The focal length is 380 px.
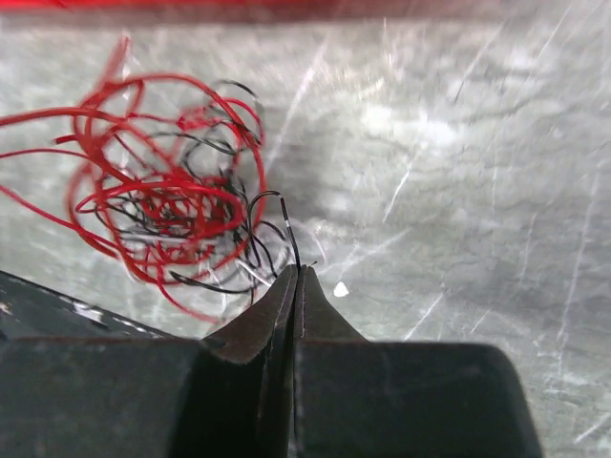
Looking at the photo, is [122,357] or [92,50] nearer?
[122,357]

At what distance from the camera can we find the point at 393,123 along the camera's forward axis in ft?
0.650

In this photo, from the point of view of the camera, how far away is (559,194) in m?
0.177

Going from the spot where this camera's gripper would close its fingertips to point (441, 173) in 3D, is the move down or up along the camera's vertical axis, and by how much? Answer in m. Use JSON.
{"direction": "up", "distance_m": 0.046}

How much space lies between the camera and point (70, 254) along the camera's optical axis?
1.012 feet

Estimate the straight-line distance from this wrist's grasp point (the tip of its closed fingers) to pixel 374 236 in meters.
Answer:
0.077

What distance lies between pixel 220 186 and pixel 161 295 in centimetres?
10.2

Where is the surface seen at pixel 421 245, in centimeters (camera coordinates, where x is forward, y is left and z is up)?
(20.5, -5.9, -1.0)

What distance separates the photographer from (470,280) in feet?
0.654

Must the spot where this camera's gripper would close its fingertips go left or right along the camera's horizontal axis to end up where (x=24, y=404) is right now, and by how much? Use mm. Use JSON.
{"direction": "left", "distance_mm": 18}

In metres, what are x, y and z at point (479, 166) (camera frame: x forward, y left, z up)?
(0.187, -0.084, 0.030)

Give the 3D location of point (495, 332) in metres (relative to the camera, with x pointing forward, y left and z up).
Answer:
(0.200, -0.098, -0.057)

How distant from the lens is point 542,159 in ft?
0.581

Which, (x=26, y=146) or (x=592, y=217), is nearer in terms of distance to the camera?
(x=592, y=217)

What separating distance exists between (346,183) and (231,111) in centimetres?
8.5

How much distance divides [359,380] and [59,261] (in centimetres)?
35.9

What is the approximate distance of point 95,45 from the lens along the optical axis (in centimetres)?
25.9

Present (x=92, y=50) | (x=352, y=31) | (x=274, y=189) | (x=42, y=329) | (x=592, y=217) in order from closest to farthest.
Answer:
(x=592, y=217) < (x=352, y=31) < (x=274, y=189) < (x=92, y=50) < (x=42, y=329)

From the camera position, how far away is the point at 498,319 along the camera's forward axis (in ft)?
0.649

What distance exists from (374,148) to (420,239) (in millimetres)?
55

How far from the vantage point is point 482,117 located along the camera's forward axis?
0.183 meters

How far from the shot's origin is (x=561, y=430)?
0.647 feet

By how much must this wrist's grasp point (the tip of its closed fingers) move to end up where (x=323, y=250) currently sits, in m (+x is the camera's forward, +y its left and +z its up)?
(0.077, -0.011, 0.004)

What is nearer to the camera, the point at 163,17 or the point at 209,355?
the point at 209,355

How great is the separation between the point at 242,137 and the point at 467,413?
0.221 metres

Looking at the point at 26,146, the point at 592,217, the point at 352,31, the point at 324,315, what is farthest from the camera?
the point at 26,146

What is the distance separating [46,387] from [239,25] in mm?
230
